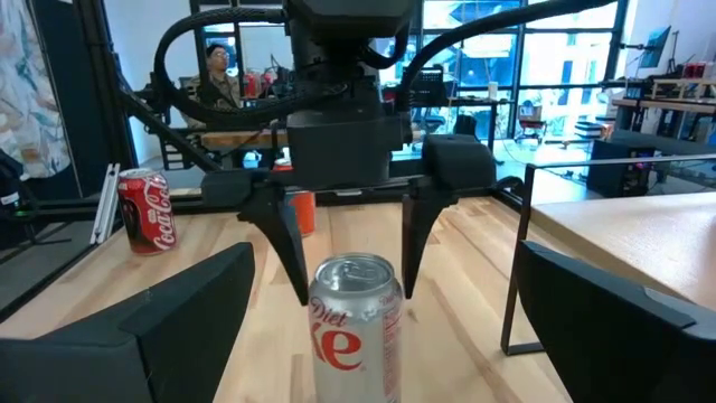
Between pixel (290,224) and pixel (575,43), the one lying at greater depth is pixel (575,43).
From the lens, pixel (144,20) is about eleven feet away.
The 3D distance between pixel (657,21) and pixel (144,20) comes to sixteen feet.
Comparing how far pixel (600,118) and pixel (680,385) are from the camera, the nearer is pixel (680,385).
